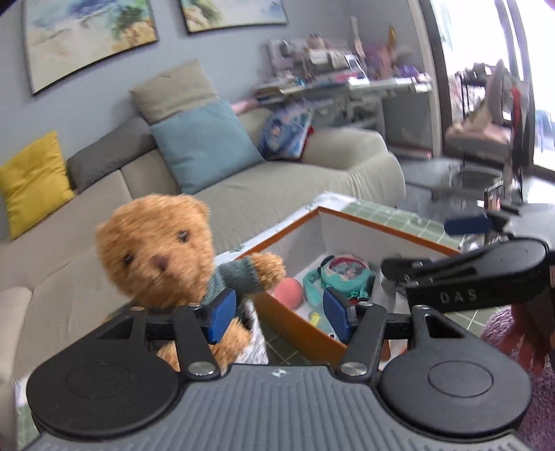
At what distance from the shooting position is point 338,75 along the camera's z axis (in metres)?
1.081

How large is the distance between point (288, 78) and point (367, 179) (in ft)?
2.939

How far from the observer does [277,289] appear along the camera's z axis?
42.8cm

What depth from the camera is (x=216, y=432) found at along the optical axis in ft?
0.128

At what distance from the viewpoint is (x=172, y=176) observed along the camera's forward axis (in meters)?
1.138

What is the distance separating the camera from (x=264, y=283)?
0.265 metres

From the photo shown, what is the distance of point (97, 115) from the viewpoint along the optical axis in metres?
1.007

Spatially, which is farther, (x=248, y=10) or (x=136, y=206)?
(x=248, y=10)

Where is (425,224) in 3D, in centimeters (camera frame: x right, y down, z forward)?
(34.6, -1.8, 53.9)

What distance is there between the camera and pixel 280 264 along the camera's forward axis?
27.8 centimetres

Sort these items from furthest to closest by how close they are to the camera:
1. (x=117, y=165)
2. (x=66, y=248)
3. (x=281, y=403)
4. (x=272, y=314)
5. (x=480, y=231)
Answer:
(x=117, y=165), (x=66, y=248), (x=272, y=314), (x=480, y=231), (x=281, y=403)

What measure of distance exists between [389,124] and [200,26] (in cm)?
172.7

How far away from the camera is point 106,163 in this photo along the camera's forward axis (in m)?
1.000

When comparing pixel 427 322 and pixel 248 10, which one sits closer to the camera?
pixel 427 322

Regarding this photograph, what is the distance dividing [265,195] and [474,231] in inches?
28.77

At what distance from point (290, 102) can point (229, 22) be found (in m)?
0.702

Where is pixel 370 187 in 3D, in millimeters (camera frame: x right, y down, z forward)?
(359, -176, 956)

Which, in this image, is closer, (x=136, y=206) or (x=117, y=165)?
(x=136, y=206)

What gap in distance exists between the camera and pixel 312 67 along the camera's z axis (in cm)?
149.7

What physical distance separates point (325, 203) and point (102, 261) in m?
0.646

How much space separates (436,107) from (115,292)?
2.302 meters

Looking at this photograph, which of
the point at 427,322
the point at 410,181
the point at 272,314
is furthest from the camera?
the point at 410,181

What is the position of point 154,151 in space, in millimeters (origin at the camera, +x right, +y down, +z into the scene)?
(-610, -399, 1119)
